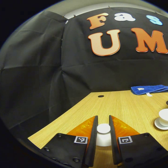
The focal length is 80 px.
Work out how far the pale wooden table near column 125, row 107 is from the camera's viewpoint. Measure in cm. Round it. 35 cm.
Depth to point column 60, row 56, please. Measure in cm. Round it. 71 cm.
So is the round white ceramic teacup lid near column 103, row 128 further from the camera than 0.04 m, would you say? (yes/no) Yes.
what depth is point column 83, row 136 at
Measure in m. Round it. 0.07 m.
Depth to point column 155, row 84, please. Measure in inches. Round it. 18 in.
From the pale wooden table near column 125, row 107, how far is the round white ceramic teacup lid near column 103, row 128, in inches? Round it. 13 in.
